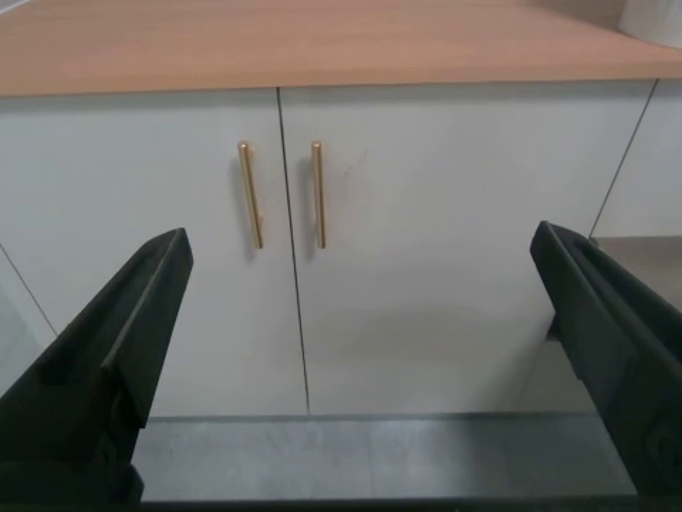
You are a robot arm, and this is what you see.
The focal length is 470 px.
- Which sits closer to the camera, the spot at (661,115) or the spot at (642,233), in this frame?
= spot at (661,115)
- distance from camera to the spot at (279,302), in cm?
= 70.3
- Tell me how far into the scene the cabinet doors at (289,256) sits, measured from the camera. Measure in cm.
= 64.2
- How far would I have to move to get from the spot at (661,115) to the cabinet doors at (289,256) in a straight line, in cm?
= 48.3
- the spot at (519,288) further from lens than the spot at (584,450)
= no
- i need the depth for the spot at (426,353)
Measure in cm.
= 81.0
